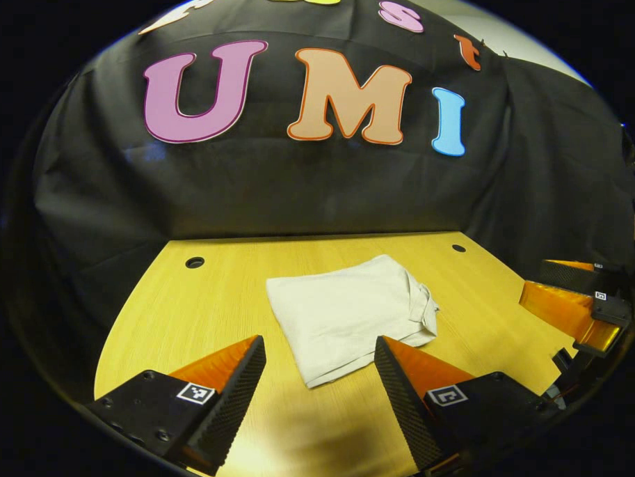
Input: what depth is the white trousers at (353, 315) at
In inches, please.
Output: 14 in
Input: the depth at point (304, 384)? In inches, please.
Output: 11 in
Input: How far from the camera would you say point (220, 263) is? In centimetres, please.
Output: 54 cm
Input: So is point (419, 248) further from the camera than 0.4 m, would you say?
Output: yep
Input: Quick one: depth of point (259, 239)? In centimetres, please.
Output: 65 cm
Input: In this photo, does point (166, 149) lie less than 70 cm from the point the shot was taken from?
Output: yep
